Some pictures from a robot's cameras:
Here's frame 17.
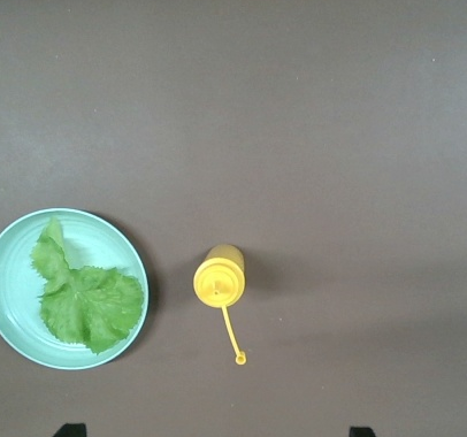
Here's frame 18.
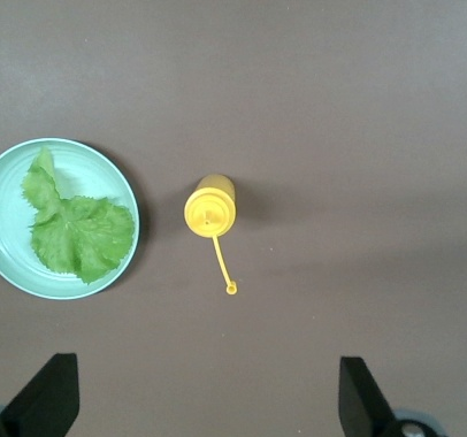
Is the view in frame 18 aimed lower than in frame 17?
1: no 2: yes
2
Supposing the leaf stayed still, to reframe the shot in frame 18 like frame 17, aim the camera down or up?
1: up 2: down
1
